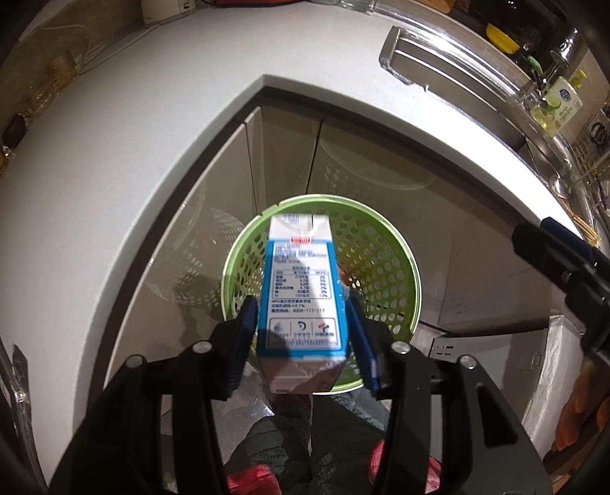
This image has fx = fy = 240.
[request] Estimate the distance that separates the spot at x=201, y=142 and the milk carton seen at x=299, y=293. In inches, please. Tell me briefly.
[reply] Roughly 5.8 inches in a straight line.
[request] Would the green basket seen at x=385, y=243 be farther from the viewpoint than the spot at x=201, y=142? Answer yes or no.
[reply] yes
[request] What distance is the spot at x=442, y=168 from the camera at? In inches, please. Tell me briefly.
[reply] Estimated at 8.8 inches.
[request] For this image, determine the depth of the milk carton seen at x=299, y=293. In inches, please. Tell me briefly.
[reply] Close to 4.3 inches.
